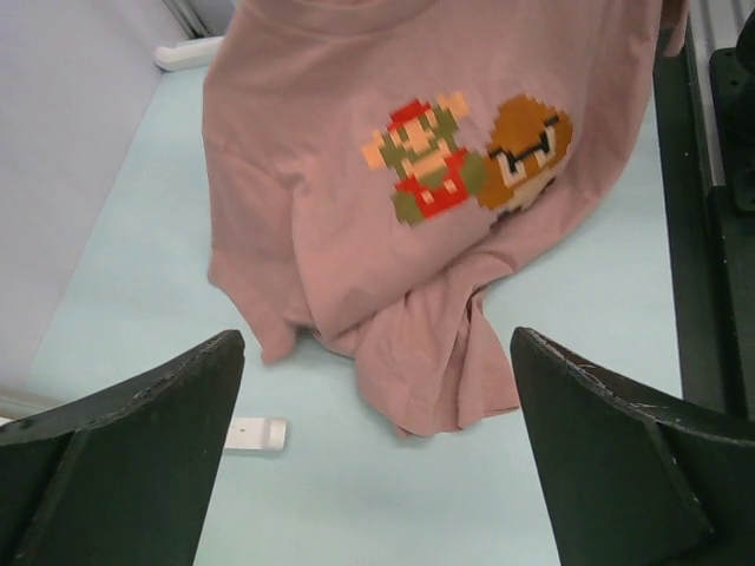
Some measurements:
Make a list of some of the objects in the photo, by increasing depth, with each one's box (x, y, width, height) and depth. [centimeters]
white plastic bar: [224, 417, 64, 35]; 42.9 cm
white plastic bar: [155, 37, 68, 35]; 70.9 cm

